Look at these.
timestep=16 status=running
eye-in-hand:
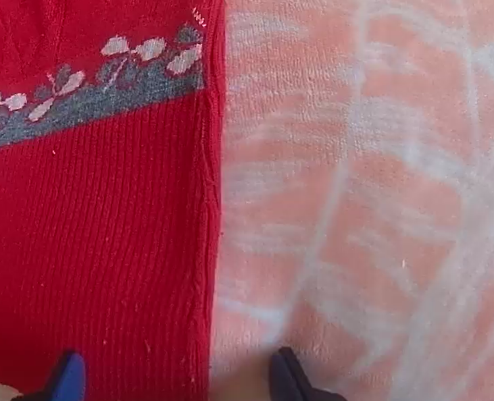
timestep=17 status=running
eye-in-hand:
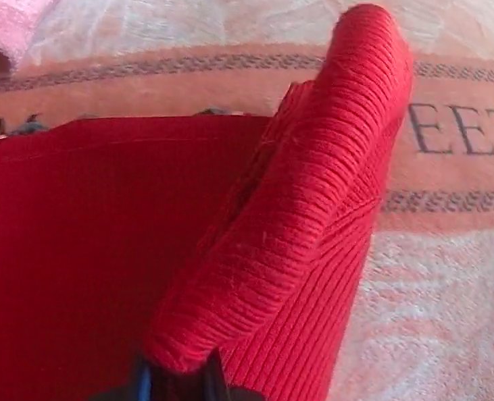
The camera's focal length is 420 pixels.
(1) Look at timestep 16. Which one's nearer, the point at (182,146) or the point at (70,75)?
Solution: Closer: the point at (182,146)
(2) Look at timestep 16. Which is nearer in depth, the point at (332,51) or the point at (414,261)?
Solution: It looks like the point at (414,261) is nearer.
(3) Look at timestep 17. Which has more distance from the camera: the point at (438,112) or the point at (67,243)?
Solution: I'd go with the point at (438,112).
